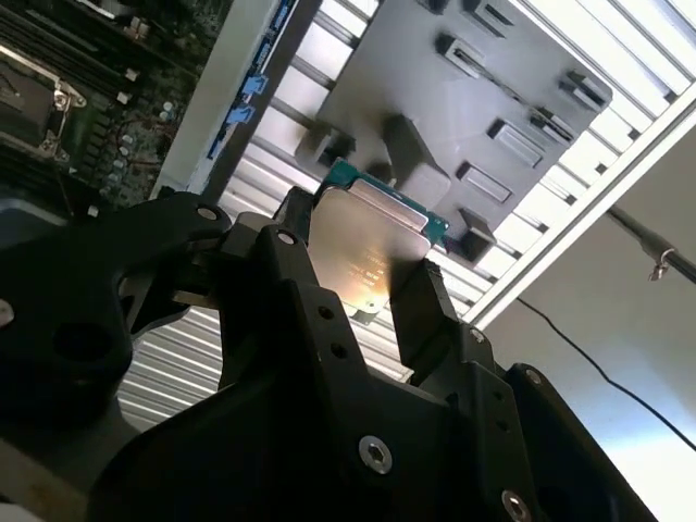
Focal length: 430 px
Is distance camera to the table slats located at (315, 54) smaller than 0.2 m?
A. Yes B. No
B.
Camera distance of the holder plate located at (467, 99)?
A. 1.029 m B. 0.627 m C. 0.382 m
C.
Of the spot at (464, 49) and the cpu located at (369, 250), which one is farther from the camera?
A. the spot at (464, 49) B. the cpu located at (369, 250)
A.
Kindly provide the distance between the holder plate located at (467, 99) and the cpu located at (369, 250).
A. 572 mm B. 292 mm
B.
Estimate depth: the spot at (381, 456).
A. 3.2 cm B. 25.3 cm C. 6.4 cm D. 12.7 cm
C.
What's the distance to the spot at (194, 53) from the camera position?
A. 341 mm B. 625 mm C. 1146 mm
A.
